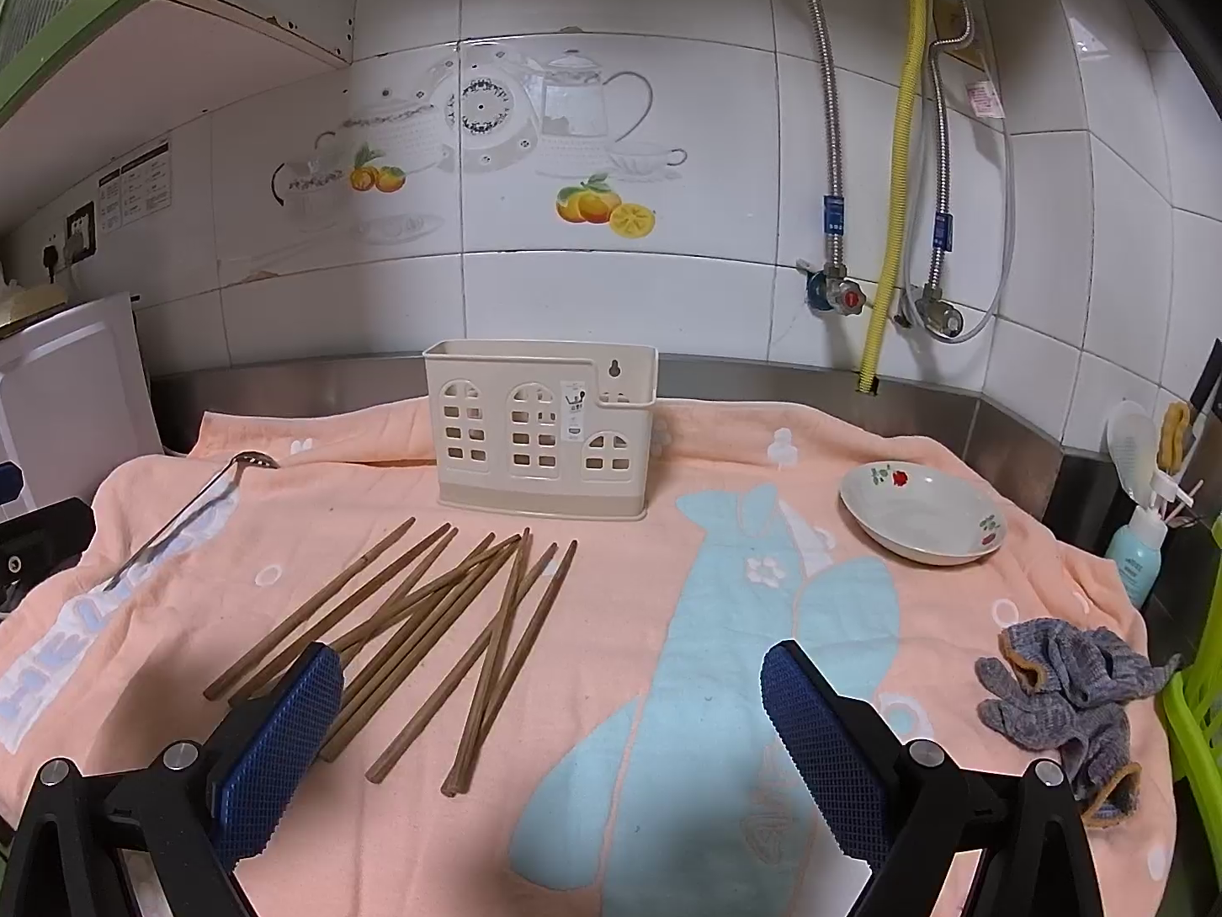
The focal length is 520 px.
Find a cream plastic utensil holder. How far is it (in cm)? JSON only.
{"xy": [541, 430], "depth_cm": 42.3}
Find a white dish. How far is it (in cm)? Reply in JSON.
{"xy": [924, 514], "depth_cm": 42.4}
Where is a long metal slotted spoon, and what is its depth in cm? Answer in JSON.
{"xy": [256, 459], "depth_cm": 50.3}
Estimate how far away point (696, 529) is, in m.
0.444
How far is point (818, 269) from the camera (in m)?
0.459
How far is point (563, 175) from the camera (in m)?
0.448
